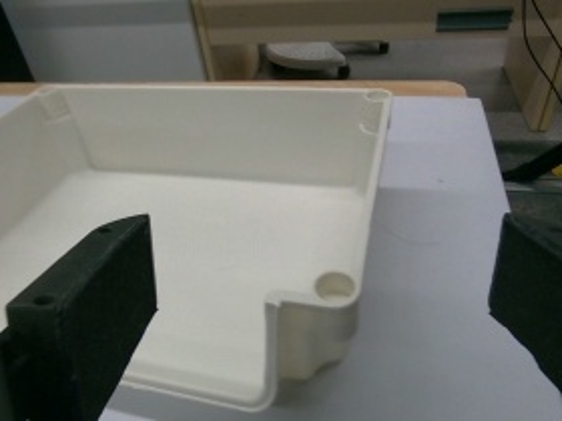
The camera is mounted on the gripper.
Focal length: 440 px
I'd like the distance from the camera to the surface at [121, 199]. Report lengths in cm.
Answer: 36.8 cm.
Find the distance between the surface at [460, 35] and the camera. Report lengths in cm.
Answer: 135.0 cm.
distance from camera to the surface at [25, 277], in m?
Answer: 0.306 m.
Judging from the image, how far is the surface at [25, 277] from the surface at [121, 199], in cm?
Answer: 9.5 cm.
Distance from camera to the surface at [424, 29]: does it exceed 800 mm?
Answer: Yes.
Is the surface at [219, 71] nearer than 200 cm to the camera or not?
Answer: Yes.
